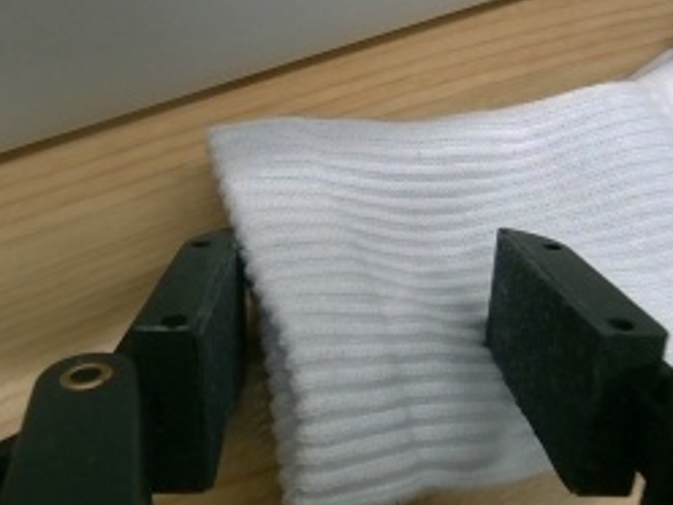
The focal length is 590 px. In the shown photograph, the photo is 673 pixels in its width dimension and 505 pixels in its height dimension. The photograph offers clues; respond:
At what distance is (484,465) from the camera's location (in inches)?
4.61

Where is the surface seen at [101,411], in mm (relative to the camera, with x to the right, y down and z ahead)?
(-25, 17, 62)

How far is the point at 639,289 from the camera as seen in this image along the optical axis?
16.3cm

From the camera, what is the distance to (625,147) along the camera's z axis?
0.18 meters

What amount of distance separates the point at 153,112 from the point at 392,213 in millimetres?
74

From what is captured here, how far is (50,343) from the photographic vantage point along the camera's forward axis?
130 mm

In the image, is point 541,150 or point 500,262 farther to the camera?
point 541,150

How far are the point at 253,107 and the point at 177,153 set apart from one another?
0.03m

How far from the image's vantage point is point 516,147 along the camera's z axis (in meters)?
0.17

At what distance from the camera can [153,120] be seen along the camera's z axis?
161mm

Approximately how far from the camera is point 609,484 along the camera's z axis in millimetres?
81

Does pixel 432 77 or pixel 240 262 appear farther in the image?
pixel 432 77

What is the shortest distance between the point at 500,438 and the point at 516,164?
0.263 feet

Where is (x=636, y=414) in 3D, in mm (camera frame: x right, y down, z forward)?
(38, 21, 77)

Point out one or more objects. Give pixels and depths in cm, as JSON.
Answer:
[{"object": "ribbed cuff", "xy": [389, 324], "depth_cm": 12.1}]

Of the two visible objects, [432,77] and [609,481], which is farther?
[432,77]

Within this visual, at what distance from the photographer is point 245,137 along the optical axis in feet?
0.45
